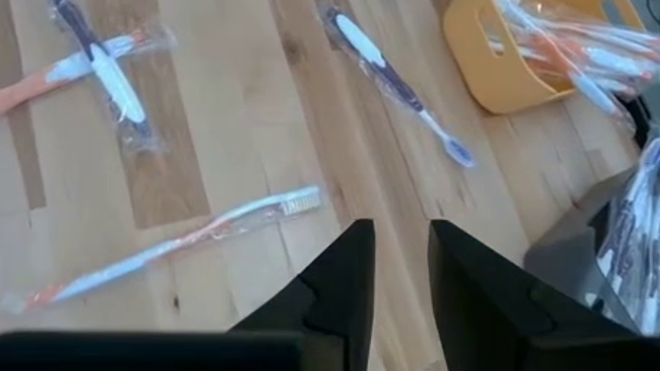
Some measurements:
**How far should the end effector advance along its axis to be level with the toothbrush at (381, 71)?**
12.4 in

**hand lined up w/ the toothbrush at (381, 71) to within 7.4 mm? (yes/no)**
no

